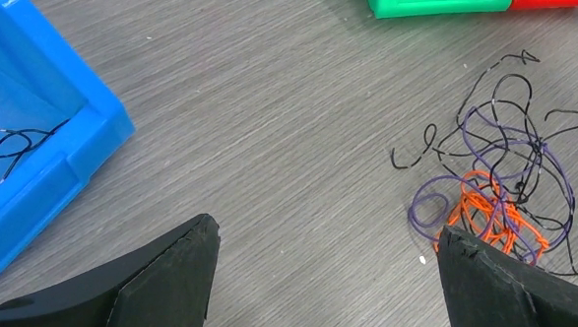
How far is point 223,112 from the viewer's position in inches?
12.26

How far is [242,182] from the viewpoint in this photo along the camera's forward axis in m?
0.292

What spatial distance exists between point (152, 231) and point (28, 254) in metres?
0.069

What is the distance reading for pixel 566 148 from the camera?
0.328 m

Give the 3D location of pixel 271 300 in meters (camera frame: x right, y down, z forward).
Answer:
(-0.010, 0.086, 0.264)

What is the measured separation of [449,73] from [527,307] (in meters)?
0.301

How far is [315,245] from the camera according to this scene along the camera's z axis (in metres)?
0.280

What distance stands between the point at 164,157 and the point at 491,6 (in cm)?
28.3

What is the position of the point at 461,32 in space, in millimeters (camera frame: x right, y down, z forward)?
(152, -116, 363)

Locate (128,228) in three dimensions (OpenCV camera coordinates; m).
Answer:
(-0.099, 0.040, 0.275)

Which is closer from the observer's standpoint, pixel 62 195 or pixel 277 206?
pixel 62 195

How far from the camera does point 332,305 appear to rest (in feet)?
0.873

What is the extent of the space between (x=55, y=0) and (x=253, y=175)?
0.197 metres

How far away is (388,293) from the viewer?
0.272 metres

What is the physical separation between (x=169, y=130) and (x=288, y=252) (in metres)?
0.116

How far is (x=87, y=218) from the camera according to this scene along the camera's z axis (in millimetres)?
275

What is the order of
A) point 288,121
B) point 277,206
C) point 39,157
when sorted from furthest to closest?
1. point 288,121
2. point 277,206
3. point 39,157

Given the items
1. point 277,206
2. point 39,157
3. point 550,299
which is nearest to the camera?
point 550,299

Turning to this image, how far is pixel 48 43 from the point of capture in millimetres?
212

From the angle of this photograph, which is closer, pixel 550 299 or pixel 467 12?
pixel 550 299

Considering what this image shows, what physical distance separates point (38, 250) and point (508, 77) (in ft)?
1.209

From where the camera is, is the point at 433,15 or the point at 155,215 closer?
the point at 155,215

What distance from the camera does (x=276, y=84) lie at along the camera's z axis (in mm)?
325
